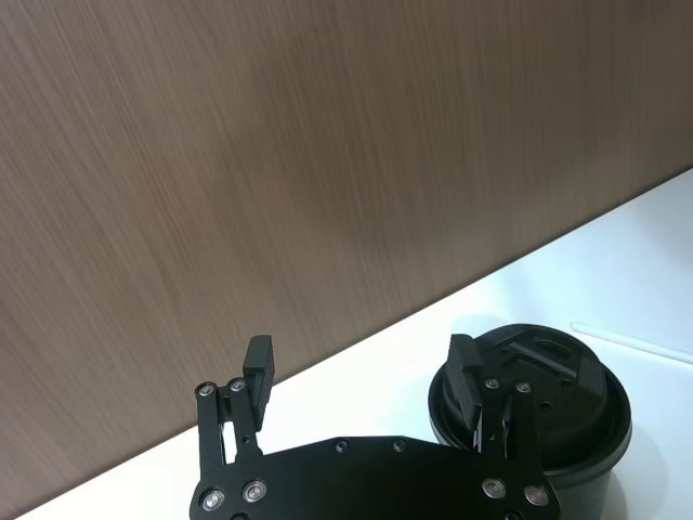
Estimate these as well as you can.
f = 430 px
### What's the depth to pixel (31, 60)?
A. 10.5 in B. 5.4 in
A. 10.5 in

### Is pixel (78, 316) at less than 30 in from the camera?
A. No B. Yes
B. Yes

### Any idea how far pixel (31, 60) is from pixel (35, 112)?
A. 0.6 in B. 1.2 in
B. 1.2 in

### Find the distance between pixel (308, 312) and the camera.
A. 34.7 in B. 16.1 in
B. 16.1 in

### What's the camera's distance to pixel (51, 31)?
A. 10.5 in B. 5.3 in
A. 10.5 in

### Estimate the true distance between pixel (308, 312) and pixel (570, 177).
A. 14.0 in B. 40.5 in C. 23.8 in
A. 14.0 in

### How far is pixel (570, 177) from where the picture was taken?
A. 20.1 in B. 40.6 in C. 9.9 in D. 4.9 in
A. 20.1 in

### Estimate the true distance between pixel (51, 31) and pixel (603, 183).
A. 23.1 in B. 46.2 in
A. 23.1 in

